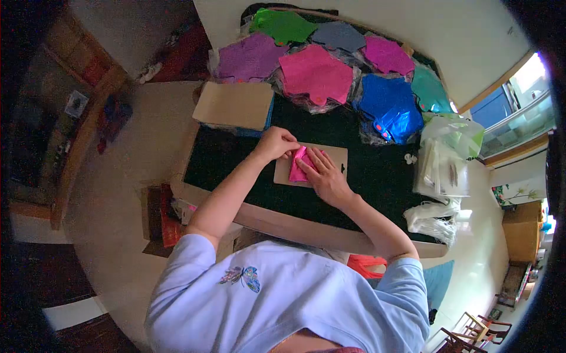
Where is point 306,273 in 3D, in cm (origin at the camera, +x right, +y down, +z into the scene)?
(3.7, 16.8, 27.1)

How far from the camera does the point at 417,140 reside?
0.449 meters

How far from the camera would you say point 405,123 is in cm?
44.7

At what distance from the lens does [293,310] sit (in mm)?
180

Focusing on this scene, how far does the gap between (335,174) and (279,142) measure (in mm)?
148

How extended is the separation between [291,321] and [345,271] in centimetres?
16.0

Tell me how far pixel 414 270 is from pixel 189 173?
22.61 inches

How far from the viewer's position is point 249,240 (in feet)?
1.776

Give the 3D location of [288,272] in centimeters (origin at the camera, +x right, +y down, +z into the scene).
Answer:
(0.6, 16.1, 26.7)

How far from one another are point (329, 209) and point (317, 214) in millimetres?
31

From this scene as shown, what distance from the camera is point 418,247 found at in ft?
1.332

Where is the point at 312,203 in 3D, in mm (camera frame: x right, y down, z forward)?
(64, 68, 418)

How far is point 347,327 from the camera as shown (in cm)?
15.5

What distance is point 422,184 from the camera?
1.301 ft

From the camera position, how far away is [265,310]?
176mm

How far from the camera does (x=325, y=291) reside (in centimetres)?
22.6
